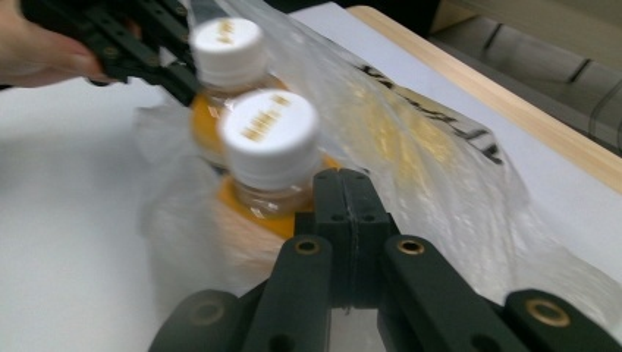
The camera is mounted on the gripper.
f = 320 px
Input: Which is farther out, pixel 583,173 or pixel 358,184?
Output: pixel 583,173
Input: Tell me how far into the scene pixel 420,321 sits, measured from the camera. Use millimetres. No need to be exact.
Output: 54 millimeters
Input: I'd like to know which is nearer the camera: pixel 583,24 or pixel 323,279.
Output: pixel 323,279
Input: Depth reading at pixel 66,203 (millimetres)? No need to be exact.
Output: 292 millimeters
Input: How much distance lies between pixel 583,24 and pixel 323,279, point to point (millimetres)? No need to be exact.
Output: 1569 millimeters
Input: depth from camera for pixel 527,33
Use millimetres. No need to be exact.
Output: 1309 millimeters
